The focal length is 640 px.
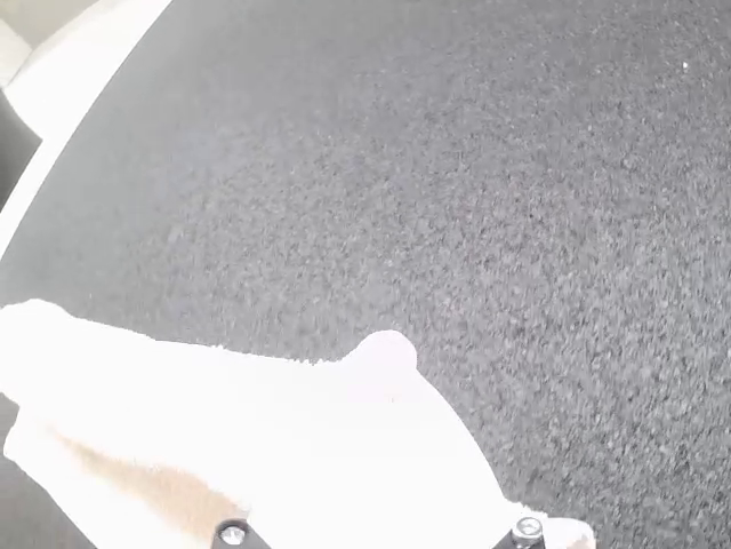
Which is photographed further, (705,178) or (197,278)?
(197,278)

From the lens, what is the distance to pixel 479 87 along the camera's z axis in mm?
333

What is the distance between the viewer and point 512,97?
12.41 inches

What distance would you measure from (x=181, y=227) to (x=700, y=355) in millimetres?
347

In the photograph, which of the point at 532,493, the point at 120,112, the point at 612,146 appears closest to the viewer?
the point at 532,493

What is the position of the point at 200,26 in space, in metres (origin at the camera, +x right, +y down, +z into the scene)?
(-0.201, -0.301, 0.652)

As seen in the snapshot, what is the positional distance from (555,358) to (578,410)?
0.079 feet

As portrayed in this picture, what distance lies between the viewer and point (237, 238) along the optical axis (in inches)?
14.95

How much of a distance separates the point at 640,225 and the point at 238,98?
0.352 meters

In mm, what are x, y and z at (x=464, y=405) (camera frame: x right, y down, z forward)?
(35, 46, 242)

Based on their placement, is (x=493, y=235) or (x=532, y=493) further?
(x=493, y=235)

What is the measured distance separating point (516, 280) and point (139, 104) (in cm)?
51.7

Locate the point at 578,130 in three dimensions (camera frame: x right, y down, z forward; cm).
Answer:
(9.8, -7.4, 28.0)

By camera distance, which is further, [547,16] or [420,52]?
[420,52]

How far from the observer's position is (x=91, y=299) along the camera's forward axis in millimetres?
454

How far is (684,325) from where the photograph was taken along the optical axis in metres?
0.207

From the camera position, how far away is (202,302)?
36.6 cm

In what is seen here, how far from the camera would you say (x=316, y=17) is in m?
0.490

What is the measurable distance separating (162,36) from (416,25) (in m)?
0.468

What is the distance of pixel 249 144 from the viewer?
0.432 metres

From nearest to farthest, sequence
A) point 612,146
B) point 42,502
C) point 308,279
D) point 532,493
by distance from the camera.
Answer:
1. point 532,493
2. point 612,146
3. point 308,279
4. point 42,502

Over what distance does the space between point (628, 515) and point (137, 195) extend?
1.481ft

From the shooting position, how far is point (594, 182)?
0.261 metres
